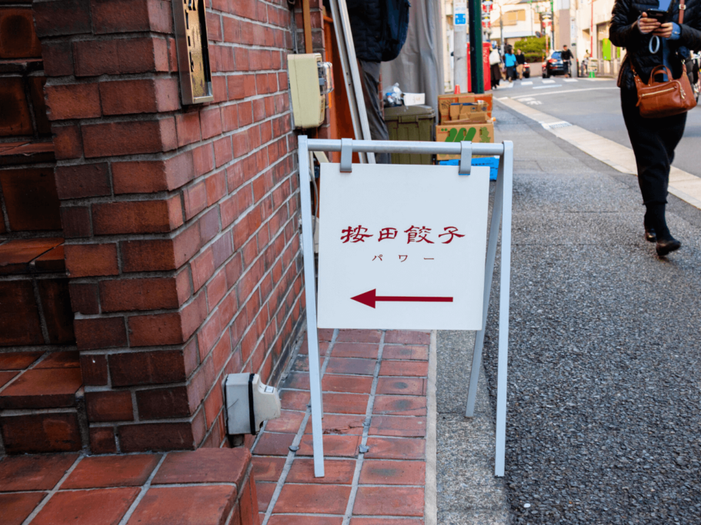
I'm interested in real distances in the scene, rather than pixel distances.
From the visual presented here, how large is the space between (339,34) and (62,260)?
339cm

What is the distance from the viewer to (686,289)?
4273 millimetres

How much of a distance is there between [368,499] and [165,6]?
148cm

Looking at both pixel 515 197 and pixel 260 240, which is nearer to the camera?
pixel 260 240

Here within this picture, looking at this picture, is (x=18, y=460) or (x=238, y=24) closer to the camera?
(x=18, y=460)

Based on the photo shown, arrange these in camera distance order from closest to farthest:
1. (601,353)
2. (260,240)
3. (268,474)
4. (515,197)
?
(268,474) < (260,240) < (601,353) < (515,197)

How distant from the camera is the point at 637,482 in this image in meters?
2.34

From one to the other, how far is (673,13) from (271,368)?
12.0ft

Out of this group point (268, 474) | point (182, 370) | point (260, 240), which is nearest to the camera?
point (182, 370)

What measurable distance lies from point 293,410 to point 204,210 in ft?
3.45

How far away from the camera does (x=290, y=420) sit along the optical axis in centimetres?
268

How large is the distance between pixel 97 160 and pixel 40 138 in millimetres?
500

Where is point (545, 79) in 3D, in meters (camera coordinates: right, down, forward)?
(13.38, -12.54, 49.05)

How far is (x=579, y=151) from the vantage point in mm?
11206

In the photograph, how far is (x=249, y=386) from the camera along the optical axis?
2167mm

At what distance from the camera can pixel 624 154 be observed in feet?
34.1

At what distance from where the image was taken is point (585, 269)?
4812 millimetres

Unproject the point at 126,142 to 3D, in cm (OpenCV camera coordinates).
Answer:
(-54, -29, 173)

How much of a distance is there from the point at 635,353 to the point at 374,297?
1.74m

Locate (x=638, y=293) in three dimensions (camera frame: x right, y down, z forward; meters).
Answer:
(1.71, 0.18, 4.25)

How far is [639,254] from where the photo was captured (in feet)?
16.5

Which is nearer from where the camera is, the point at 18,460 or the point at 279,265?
the point at 18,460

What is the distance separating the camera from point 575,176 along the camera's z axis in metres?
8.72
